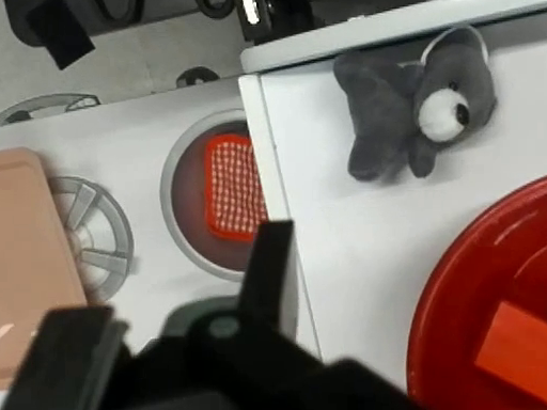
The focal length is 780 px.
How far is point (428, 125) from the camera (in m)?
0.290
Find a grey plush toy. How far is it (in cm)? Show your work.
Pixel: (422, 104)
Edges: (353, 121), (494, 90)
Size in the image = √((494 - 353)² + (121 - 90)²) = 144 px
Actual size ≈ 5.6 cm
Distance from the camera = focal length · actual size / size in the image = 780 · 5.6 / 144 = 30.3 cm
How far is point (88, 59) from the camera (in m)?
1.178
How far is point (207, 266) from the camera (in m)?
0.735
